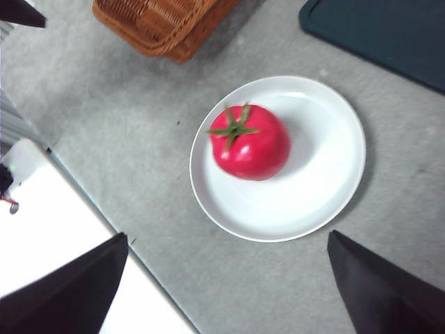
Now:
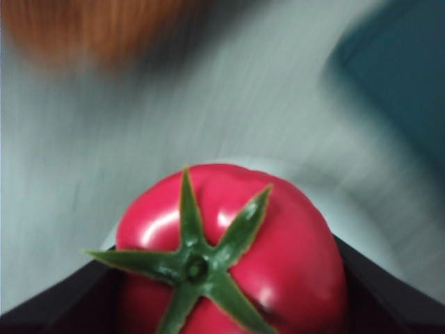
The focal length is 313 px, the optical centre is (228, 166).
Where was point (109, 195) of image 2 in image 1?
[194, 120]
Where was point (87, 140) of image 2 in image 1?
[178, 98]
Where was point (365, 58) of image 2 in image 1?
[316, 14]
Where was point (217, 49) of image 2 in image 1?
[237, 35]
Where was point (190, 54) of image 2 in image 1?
[223, 42]
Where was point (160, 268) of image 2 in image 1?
moved
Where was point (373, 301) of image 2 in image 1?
on the gripper
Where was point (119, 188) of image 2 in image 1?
[198, 116]
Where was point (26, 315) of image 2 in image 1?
on the gripper
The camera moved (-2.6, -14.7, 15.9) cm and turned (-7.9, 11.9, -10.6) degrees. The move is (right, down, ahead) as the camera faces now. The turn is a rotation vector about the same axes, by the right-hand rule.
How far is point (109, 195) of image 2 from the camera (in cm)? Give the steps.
Match in image 1: (194, 120)
Lens distortion: small
Corrected for the turn = (194, 120) rotated by (7.9, -11.9, 10.6) degrees = (138, 59)
Disparity in y = 59 - 195 = -136 px
Pixels from centre = 59 - 166 = -107 px
Depth = (focal length × move down - pixels from centre × move ahead) / disparity = (313 × (-14.7) - (-107) × 15.9) / (-136) = (-4601.1 - (-1701.3)) / (-136) = -2899.8 / (-136) = 21.3 cm
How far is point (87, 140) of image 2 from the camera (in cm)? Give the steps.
Match in image 1: (178, 98)
Lens distortion: small
Corrected for the turn = (178, 98) rotated by (7.9, -11.9, 10.6) degrees = (124, 31)
Disparity in y = 31 - 140 = -109 px
Pixels from centre = 31 - 166 = -135 px
Depth = (focal length × move down - pixels from centre × move ahead) / disparity = (313 × (-14.7) - (-135) × 15.9) / (-109) = (-4601.1 - (-2146.5)) / (-109) = -2454.6 / (-109) = 22.5 cm
